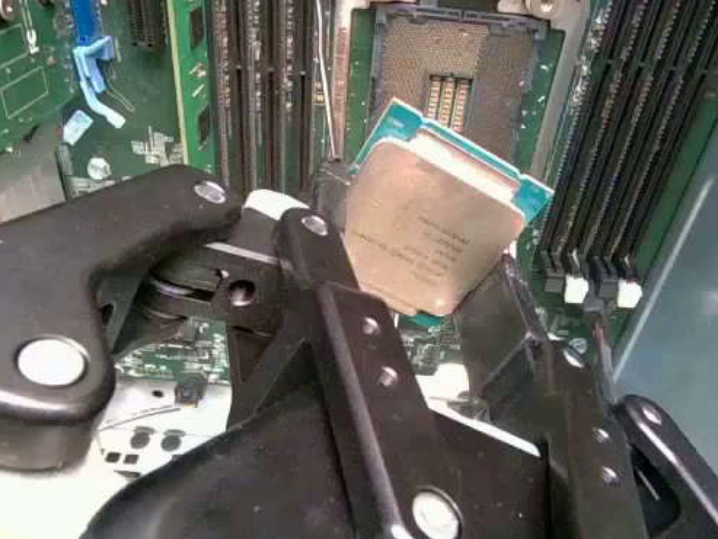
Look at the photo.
Q: Based on this photo, what's the distance between the cpu at (434, 226) and point (364, 517) (millimetres)? Roughly is fine. Digits only.
A: 91
Q: How far does the camera sit from the cpu at (434, 226) (millimetres)? Roughly is fine. Digits only.
A: 142
Q: Can you measure point (104, 252) to point (396, 458) (millimetres)? Roughly is fine. Digits only.
A: 48
Q: Depth of point (396, 458) from the viewer (millimetres)? Roughly is fine. Digits only.
A: 65
Q: Would you say point (179, 478) lies more than 80 millimeters from where the camera is?
A: Nope
Q: From this vantage point, how far off is point (360, 270) (millimetres)? Roughly is fine. Digits only.
A: 148
Q: what depth is point (104, 252) at
Measure in millimetres. Roughly is fine. Digits only.
A: 79
Q: Which is nearer to the camera, would you say: point (364, 517) or point (270, 353)?
A: point (364, 517)
